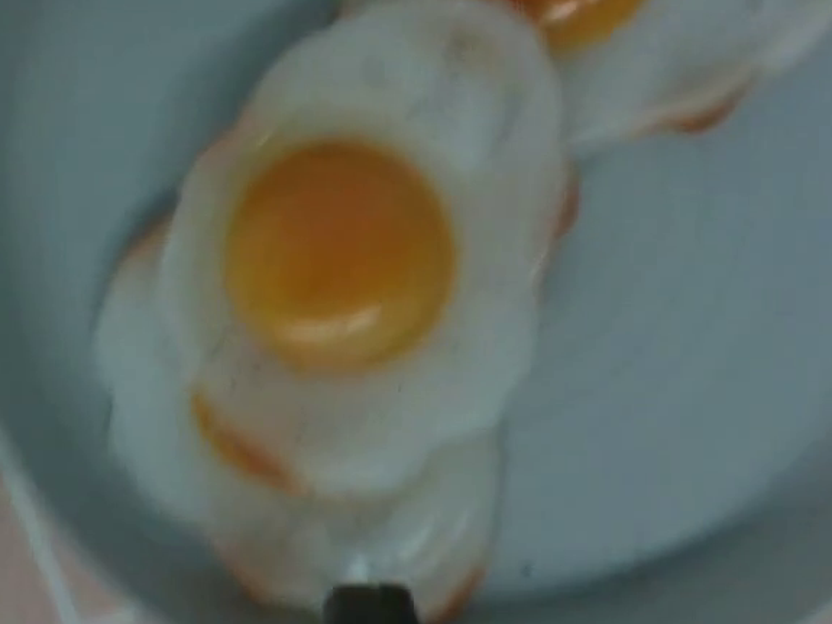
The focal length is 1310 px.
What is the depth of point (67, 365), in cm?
25.5
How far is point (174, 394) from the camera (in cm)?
25.1
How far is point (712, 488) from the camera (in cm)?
23.6
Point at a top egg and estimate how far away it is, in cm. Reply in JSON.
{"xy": [346, 261], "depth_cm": 22.7}
